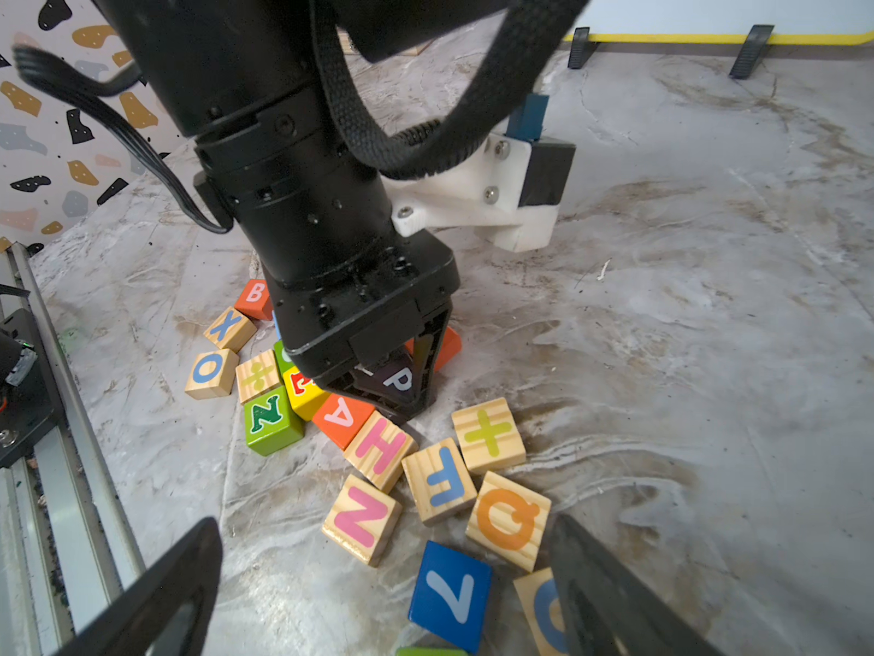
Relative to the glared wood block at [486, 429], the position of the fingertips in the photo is lower.
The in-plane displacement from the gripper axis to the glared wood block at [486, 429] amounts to 5.1 centimetres to the right and 4.1 centimetres down.
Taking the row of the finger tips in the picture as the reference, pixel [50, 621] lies below it.
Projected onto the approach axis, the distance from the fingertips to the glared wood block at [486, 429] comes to 8.4 centimetres.
